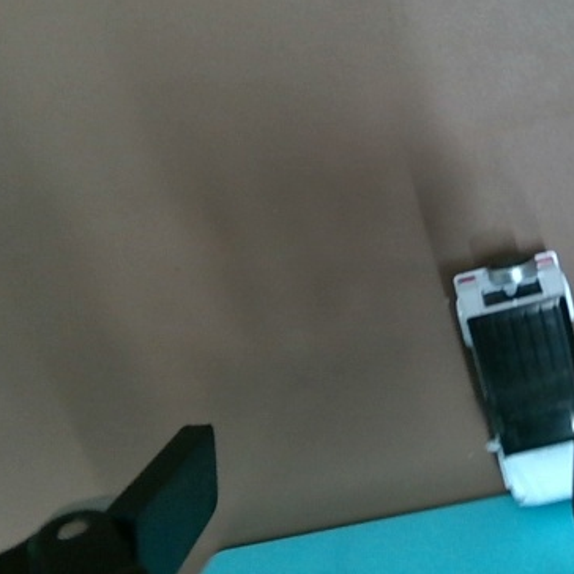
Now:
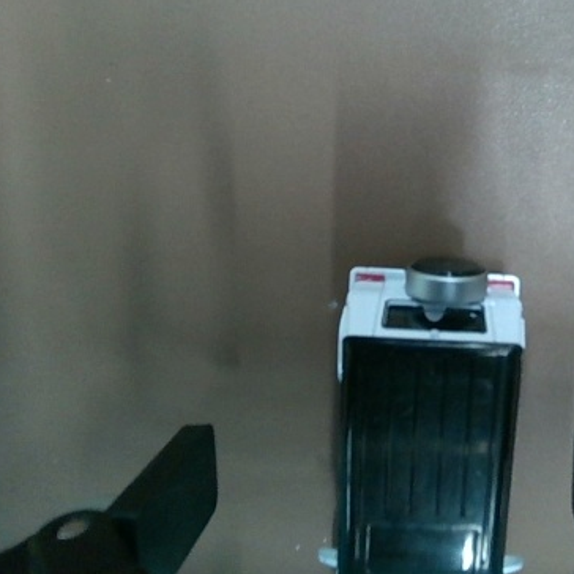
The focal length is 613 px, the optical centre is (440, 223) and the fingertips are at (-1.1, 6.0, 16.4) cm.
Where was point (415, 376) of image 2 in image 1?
[511, 328]
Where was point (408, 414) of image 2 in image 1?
[513, 351]
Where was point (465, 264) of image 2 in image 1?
[520, 255]
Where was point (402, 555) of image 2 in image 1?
[535, 428]
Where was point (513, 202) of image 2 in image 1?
[538, 205]
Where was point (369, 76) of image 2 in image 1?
[427, 158]
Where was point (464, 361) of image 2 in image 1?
[536, 312]
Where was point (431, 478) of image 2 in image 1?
[537, 382]
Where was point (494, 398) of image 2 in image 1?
[558, 328]
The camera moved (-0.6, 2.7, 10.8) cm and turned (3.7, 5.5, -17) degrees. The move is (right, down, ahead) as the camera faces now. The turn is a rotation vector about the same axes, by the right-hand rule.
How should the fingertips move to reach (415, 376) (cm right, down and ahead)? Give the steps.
In image 1: (511, 328)
Lens distortion: small
Without the rotation = (511, 328) rotated by (-3.7, -5.5, 17) degrees = (413, 376)
Parallax in x = 413 − 415 = -2 px, too small to triangulate
Estimated depth ≈ 14.7 cm
Right of the camera = (x − centre x) × depth / focal length = (415 − 440) × 14.7 / 613 = -0.6 cm
Down from the camera = (y − centre y) × depth / focal length = (376 − 223) × 14.7 / 613 = 3.7 cm
From the fingertips = (right, down, depth) − fingertips = (-0.6, 3.7, 14.7) − (-1.1, 6.0, 16.4) = (0.5, -2.3, -1.7) cm
Is that point where the fingertips would close? no
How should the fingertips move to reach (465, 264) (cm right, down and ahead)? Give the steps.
In image 1: (520, 255)
Lens distortion: small
Without the rotation = (520, 255) rotated by (-3.7, -5.5, 17) degrees = (443, 307)
Parallax in y = 307 − 264 = 43 px
Pixels from centre = 307 − 223 = 84 px
Depth = (focal length × move down − pixels from centre × move ahead) / parallax = (613 × 2.7 − 84 × 10.8) / 43 = (1655.1 − 907.2) / 43 = 747.9 / 43 = 17.4 cm
Right of the camera = (x − centre x) × depth / focal length = (465 − 440) × 17.4 / 613 = 0.7 cm
Down from the camera = (y − centre y) × depth / focal length = (264 − 223) × 17.4 / 613 = 1.2 cm
From the fingertips = (right, down, depth) − fingertips = (0.7, 1.2, 17.4) − (-1.1, 6.0, 16.4) = (1.8, -4.8, 1.0) cm
Is that point where the fingertips would close? no
